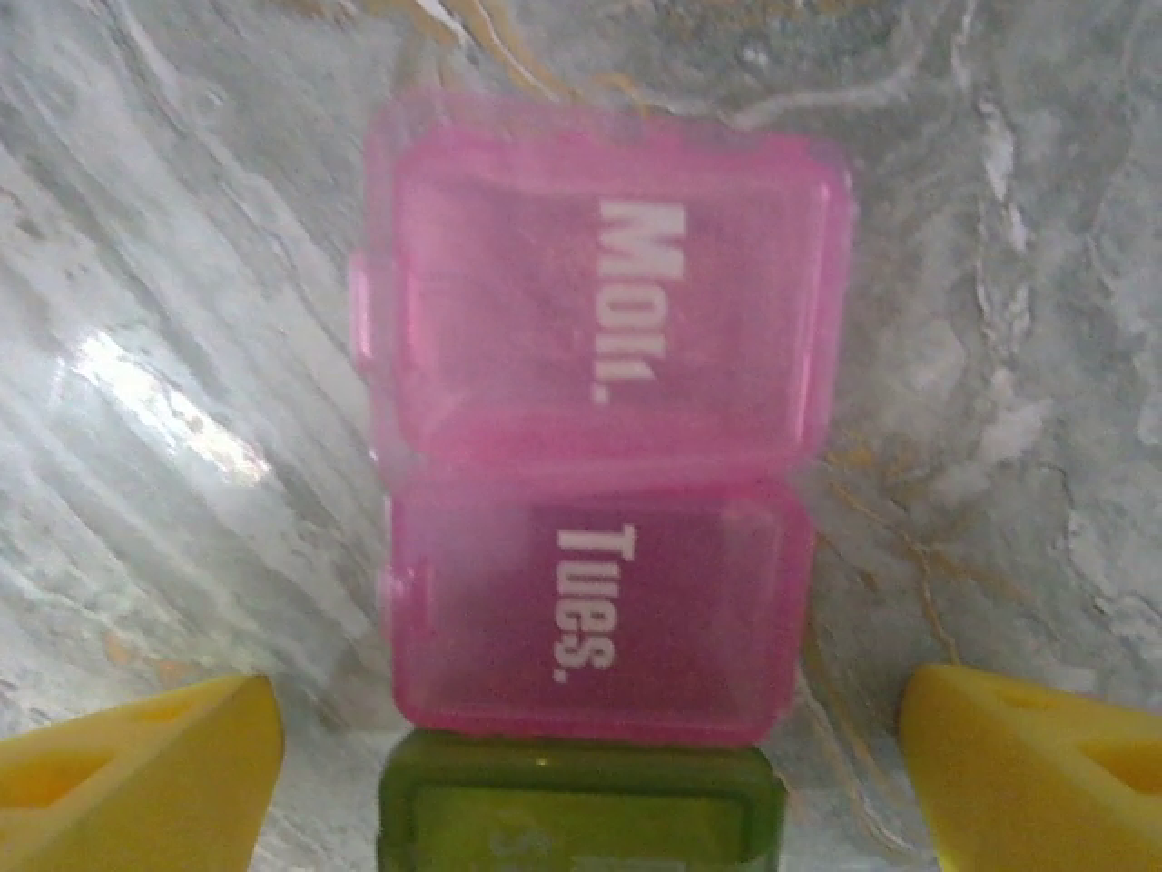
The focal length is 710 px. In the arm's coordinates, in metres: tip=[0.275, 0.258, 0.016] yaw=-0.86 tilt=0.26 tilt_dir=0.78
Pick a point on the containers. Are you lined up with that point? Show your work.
Containers: at (600, 436)
Spot straight below the gripper: (591, 705)
Gap right in the picture ≈ 0.002 m
Gap up in the picture ≈ 0.038 m
Picture right, in the arm's axes = (cos(yaw), sin(yaw)) = (cos(-0.86), sin(-0.86)) = (0.652, -0.758)
Picture up, in the arm's axes = (-sin(yaw), cos(yaw)) = (0.758, 0.652)
Move = gap right * picture right + gap up * picture up = 0.002 * (0.652, -0.758) + 0.038 * (0.758, 0.652) = (0.030, 0.023) m
Goal = tip + move = (0.275, 0.258) + (0.030, 0.023) = (0.305, 0.281) m
Length of the move = sqrt(0.030^2 + 0.023^2) = 0.038 m
Lined up (within 0.02 m)? 0.038 >= 0.02, so no
